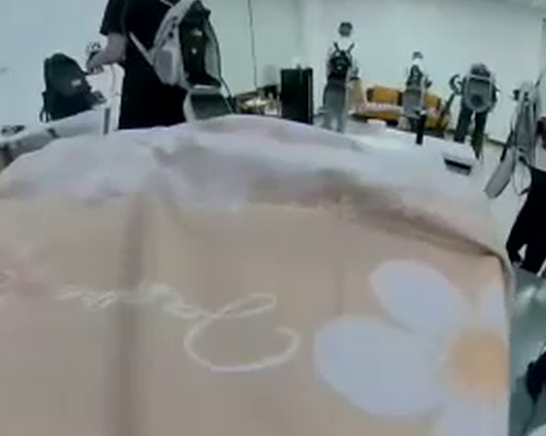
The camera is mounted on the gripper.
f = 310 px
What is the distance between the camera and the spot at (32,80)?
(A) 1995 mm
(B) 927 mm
A

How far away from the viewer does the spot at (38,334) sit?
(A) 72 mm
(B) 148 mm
B

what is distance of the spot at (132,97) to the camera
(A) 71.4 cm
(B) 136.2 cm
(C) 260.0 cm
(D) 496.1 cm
B

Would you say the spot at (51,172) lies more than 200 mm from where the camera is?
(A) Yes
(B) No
A

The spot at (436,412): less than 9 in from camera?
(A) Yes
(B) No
A

